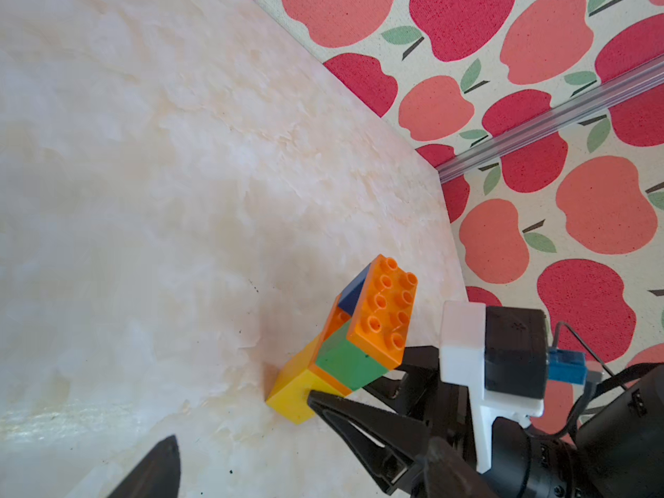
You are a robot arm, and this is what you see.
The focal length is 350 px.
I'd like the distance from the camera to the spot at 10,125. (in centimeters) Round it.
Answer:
19 centimeters
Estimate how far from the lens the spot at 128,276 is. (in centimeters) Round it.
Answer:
22 centimeters
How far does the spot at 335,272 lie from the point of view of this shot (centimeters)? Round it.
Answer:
41 centimeters
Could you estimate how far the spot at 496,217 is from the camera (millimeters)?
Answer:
851 millimeters
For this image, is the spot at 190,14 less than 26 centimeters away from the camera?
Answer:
nope
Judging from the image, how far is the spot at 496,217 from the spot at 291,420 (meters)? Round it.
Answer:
0.72 meters
